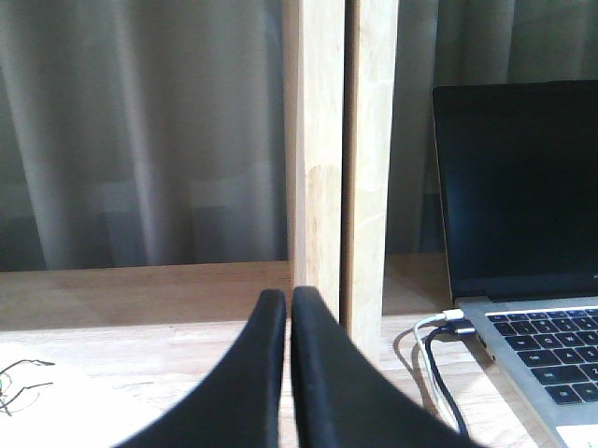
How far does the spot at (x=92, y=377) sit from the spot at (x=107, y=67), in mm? roughly 353 millimetres
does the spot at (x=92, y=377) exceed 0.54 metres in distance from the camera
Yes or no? no
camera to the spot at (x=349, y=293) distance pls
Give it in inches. roughly 10.0 inches
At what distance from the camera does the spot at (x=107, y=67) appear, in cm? roughly 55.1 centimetres
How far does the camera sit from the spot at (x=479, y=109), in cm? roughly 47.4 centimetres
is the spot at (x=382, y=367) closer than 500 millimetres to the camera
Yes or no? yes
